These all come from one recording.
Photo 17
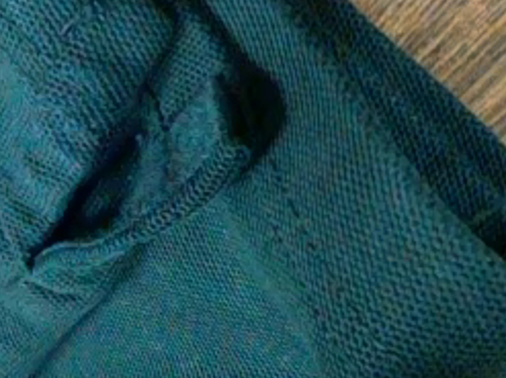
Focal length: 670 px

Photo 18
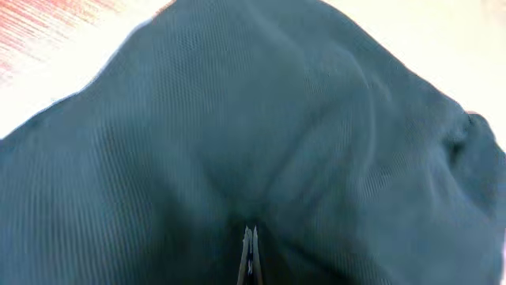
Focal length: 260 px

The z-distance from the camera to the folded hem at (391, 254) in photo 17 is 8 centimeters.
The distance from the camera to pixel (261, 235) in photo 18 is 8 centimeters.
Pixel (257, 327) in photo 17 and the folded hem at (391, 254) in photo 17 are 3 centimeters apart.
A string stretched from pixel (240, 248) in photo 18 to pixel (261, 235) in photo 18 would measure 1 centimeter.
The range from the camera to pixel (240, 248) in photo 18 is 7 centimeters.
